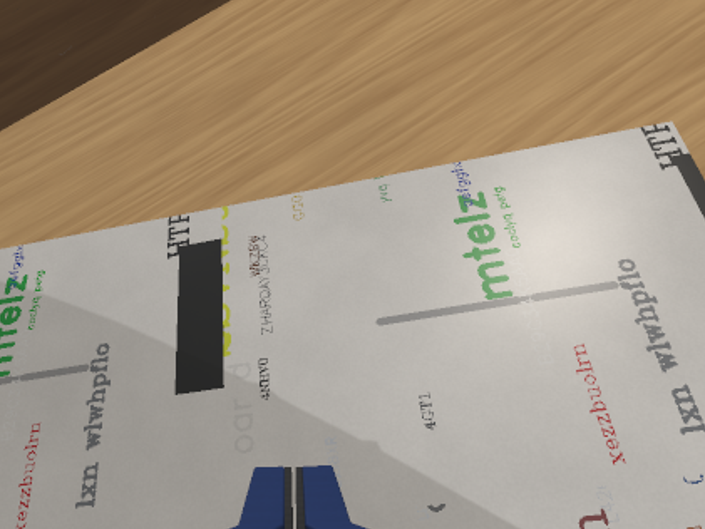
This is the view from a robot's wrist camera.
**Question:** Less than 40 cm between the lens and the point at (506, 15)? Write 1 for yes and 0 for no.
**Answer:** 1

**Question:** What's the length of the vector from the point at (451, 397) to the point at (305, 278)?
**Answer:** 5.7 cm

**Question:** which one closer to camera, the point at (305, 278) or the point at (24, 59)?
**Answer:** The point at (305, 278)

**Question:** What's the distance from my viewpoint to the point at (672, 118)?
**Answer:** 21.3 cm

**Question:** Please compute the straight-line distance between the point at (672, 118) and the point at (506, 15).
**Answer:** 7.3 cm

